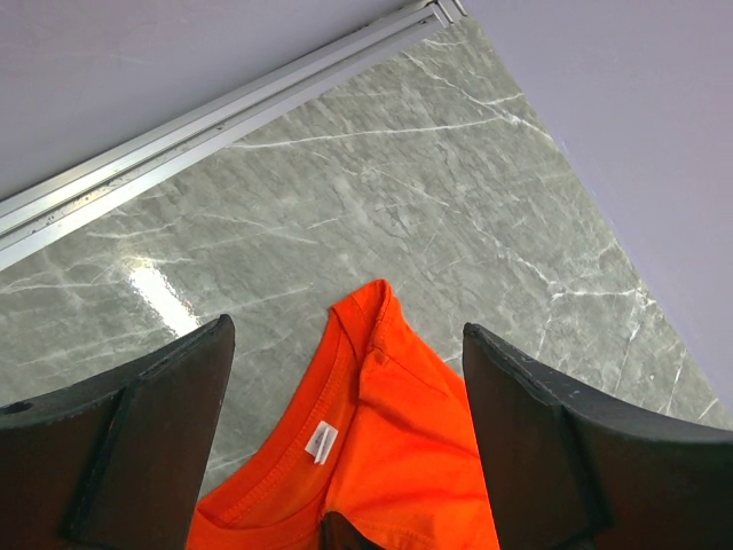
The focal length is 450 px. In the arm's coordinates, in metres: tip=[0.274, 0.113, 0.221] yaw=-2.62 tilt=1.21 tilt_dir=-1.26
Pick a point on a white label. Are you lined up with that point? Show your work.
White label: pixel (322, 441)
Spot straight below the gripper: (217, 367)
Error right in the image ≈ 0.081 m
Error up in the image ≈ -0.051 m
Image right, in the arm's axes = (cos(yaw), sin(yaw)) = (cos(-2.62), sin(-2.62)) = (-0.867, -0.498)
Image up, in the arm's axes = (-sin(yaw), cos(yaw)) = (0.498, -0.867)
Move = error right × image right + error up × image up = 0.081 × (-0.867, -0.498) + (-0.051) × (0.498, -0.867) = (-0.096, 0.004) m
Target = tip + move = (0.274, 0.113) + (-0.096, 0.004) = (0.178, 0.117) m
Length of the move = √((-0.096)² + 0.004²) = 0.096 m
Lined up (within 0.02 m)? 0.096 ≥ 0.02, so no
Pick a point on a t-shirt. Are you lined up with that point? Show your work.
T-shirt: pixel (372, 441)
Spot straight below the gripper: (217, 367)
Error right in the image ≈ 0.126 m
Error up in the image ≈ -0.053 m
Image right, in the arm's axes = (cos(yaw), sin(yaw)) = (cos(-2.62), sin(-2.62)) = (-0.867, -0.498)
Image up, in the arm's axes = (-sin(yaw), cos(yaw)) = (0.498, -0.867)
Move = error right × image right + error up × image up = 0.126 × (-0.867, -0.498) + (-0.053) × (0.498, -0.867) = (-0.136, -0.017) m
Target = tip + move = (0.274, 0.113) + (-0.136, -0.017) = (0.138, 0.096) m
Length of the move = √((-0.136)² + (-0.017)²) = 0.137 m
Lined up (within 0.02 m)? 0.137 ≥ 0.02, so no
